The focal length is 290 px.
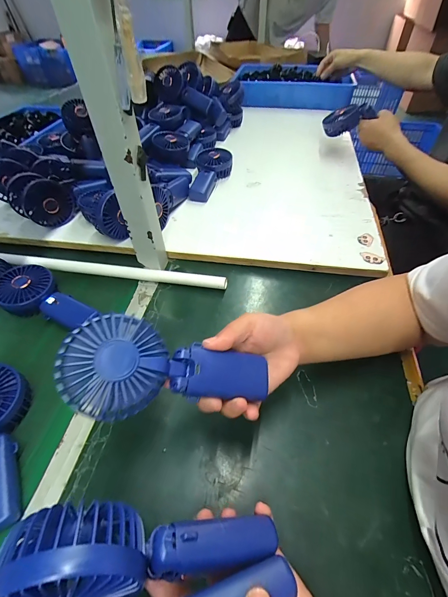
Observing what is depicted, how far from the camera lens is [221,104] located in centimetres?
80.0

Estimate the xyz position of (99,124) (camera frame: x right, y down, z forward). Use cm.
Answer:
(-14.1, -19.8, 32.3)

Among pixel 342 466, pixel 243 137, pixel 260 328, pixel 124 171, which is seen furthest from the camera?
pixel 243 137

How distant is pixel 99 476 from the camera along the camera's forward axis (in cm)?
30.9

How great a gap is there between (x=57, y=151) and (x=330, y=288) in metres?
0.709

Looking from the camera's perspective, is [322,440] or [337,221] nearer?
[322,440]

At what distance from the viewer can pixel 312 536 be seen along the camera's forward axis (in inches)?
11.10

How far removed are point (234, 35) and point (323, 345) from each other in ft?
7.377

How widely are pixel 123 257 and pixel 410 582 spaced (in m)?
0.560

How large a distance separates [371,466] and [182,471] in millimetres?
214

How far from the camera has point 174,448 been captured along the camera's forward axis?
13.09 inches

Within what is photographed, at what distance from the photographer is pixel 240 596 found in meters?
0.185

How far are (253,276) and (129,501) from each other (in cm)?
36.4

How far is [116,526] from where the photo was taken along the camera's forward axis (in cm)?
17.8

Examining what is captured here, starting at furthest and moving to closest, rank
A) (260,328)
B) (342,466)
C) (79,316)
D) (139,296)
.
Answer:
(139,296)
(79,316)
(342,466)
(260,328)

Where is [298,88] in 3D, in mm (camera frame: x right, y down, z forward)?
(252, -713, 967)

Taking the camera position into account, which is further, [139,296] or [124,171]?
[139,296]

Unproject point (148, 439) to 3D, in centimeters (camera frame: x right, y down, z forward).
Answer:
(-8.9, 16.7, 33.8)

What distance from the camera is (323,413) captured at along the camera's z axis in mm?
360

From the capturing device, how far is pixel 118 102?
30.4cm

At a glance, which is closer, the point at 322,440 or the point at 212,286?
the point at 322,440

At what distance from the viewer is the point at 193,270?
0.507 metres

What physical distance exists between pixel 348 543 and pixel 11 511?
33.6 cm
